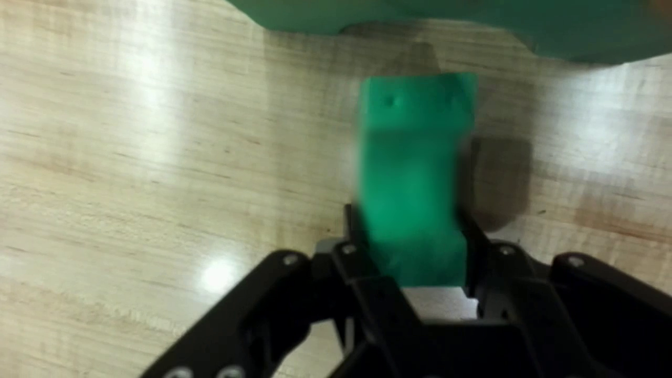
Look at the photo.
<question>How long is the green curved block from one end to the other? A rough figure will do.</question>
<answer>0.07 metres</answer>
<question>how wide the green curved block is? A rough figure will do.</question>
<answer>0.03 metres</answer>
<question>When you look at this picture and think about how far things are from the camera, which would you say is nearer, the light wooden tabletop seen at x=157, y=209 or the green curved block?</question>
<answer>the green curved block</answer>
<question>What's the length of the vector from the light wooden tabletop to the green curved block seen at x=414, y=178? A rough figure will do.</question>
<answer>0.13 metres</answer>
